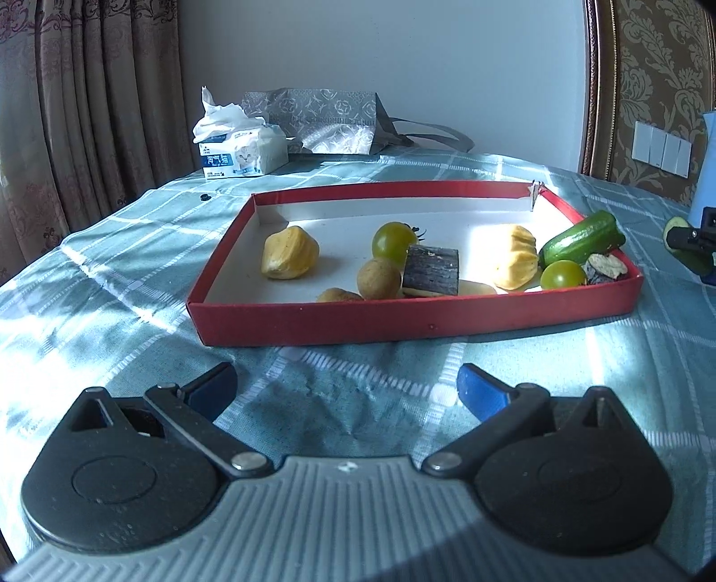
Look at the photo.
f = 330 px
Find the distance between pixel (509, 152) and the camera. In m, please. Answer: It's about 0.688 meters away.
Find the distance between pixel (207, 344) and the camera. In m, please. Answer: It's about 0.194 meters away.
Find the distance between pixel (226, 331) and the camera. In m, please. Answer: It's about 0.185 meters away.
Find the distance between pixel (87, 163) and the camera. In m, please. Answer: It's about 0.712 meters away.
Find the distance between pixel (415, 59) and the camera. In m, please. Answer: It's about 0.675 meters away.
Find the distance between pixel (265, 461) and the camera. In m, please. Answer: It's about 0.061 meters away.
